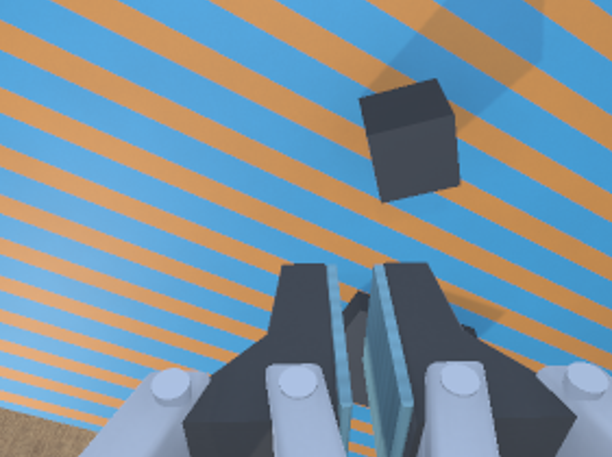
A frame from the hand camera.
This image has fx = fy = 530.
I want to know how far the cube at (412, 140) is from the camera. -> Approx. 13.0 centimetres
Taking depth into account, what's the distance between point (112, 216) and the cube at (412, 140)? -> Approx. 9.7 centimetres
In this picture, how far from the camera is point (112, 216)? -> Approx. 16.8 centimetres
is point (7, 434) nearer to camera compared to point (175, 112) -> No
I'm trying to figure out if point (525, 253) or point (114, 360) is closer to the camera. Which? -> Point (525, 253)
